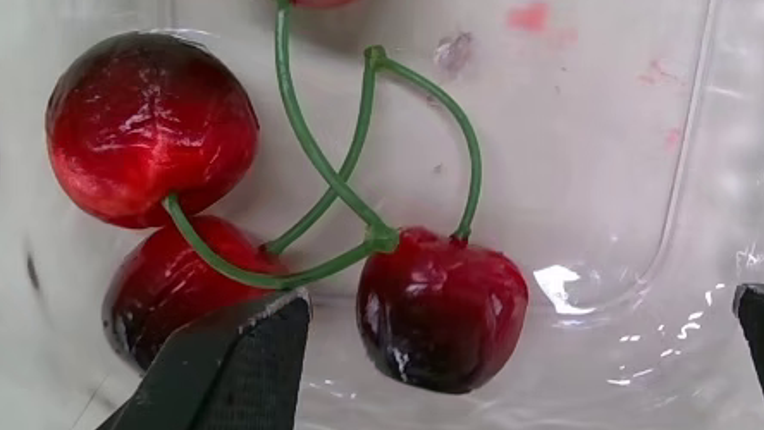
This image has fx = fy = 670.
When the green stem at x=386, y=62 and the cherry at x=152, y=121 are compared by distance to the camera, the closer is the cherry.
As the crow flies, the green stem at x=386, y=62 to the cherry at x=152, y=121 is 4.4 cm.
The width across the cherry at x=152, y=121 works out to 3.0 cm.
